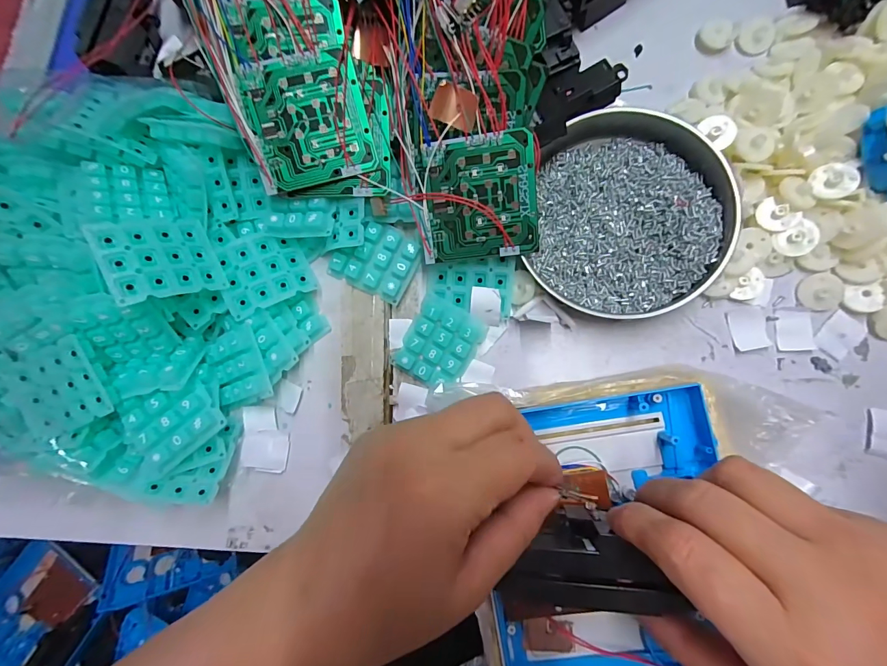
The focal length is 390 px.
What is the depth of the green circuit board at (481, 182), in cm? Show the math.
Edges: (479, 135), (479, 258)
True span ~ 7.7 cm
Span in pixels = 258 - 135 = 123 px
Distance from the camera = focal length * true span / span in pixels = 390 * 7.7 / 123 = 24.4 cm
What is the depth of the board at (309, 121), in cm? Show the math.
Edges: (292, 58), (323, 184)
True span ~ 8.0 cm
Span in pixels = sqrt((323 - 292)**2 + (184 - 58)**2) = 130 px
Distance from the camera = focal length * true span / span in pixels = 390 * 8.0 / 130 = 24.0 cm
